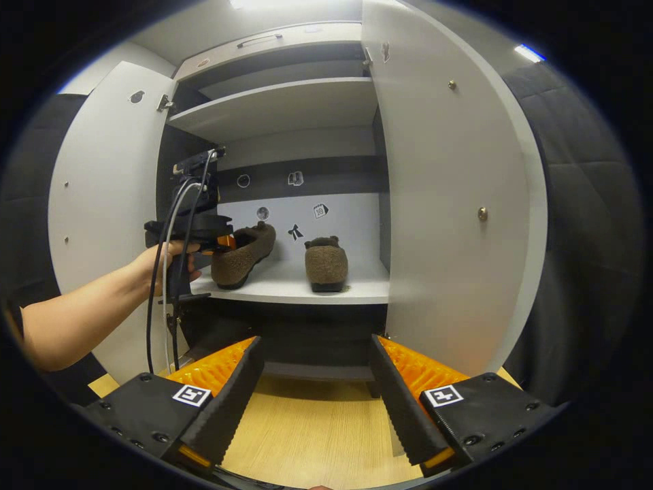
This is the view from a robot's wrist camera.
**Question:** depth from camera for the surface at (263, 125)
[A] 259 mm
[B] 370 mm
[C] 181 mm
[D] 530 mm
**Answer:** [D] 530 mm

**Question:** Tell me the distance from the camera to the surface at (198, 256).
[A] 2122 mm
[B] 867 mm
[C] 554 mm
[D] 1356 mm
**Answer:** [C] 554 mm

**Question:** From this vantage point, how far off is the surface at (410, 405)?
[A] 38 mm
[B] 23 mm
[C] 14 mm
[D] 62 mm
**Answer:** [D] 62 mm

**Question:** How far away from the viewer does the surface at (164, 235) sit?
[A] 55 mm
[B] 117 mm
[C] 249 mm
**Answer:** [C] 249 mm

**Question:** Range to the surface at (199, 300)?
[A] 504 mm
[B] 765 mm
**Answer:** [A] 504 mm

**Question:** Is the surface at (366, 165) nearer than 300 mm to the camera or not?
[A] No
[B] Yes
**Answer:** [A] No

